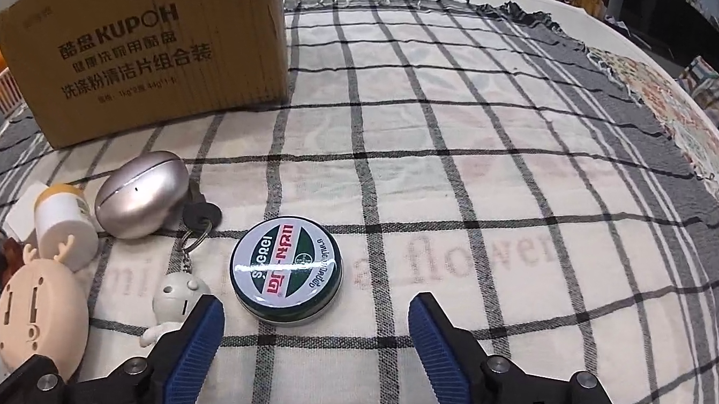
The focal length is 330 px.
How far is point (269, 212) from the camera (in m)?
0.179
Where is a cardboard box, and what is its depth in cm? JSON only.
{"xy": [165, 24], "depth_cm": 17.3}
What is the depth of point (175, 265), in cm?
16.3
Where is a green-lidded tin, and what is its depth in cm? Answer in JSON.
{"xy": [284, 266], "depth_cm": 13.7}
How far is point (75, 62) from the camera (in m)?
0.178
